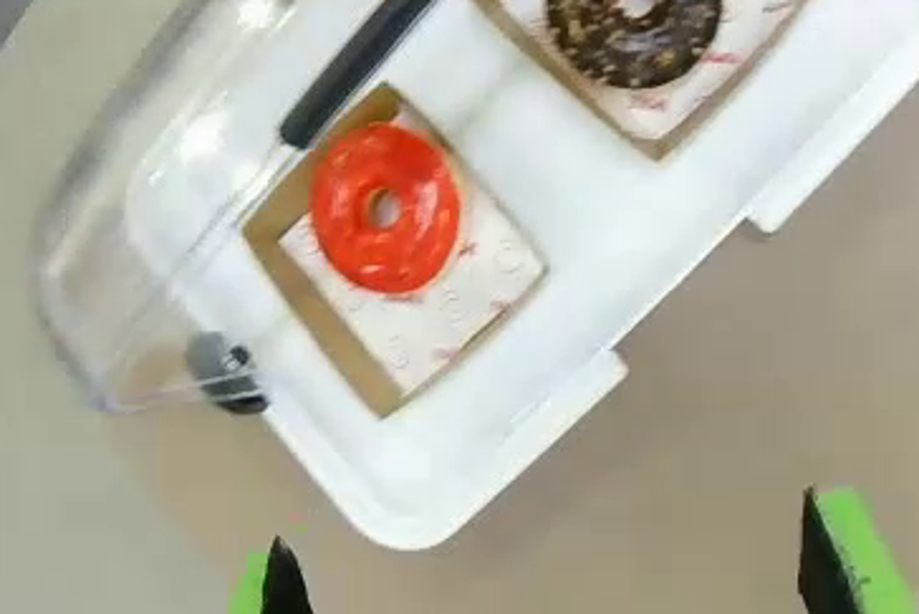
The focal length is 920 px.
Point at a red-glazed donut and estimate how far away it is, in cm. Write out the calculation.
Location: (382, 185)
Edges: (385, 125), (385, 291)
Size in the image = 291 − 125 = 166 px
Physical size ≈ 9.0 cm
Depth = focal length × physical size / size in the image = 920 × 9.0 / 166 = 49.9 cm
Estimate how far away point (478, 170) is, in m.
0.506
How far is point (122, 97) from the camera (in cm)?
39.7
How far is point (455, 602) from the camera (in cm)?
51.8
